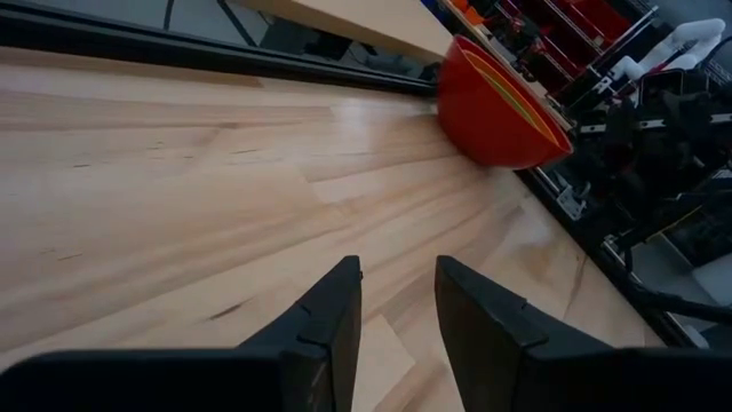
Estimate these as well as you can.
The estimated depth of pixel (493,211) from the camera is 0.523 m.
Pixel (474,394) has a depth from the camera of 0.079 m.
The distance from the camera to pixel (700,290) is 4.579 m.
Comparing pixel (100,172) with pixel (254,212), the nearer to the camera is pixel (100,172).
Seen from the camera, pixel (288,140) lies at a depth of 0.329 m.
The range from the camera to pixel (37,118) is 0.199 m.
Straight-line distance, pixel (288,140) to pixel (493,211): 0.320 m.
